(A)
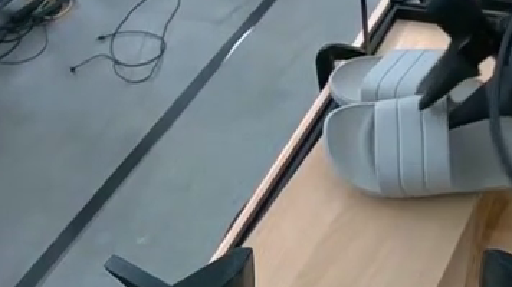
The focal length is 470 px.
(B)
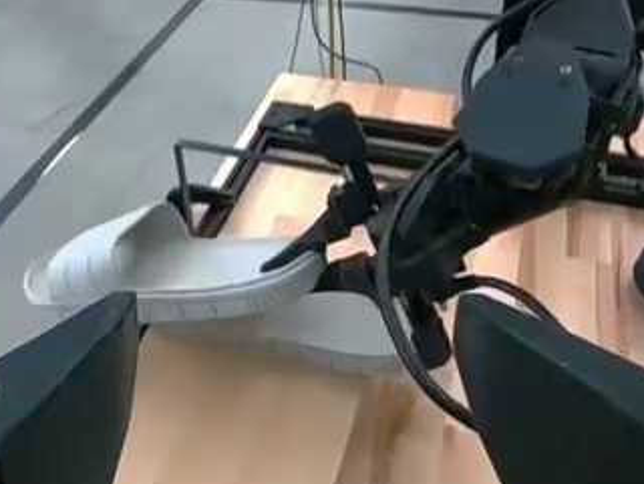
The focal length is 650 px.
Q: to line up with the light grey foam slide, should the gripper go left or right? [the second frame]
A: left
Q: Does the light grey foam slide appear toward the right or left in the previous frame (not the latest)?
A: right
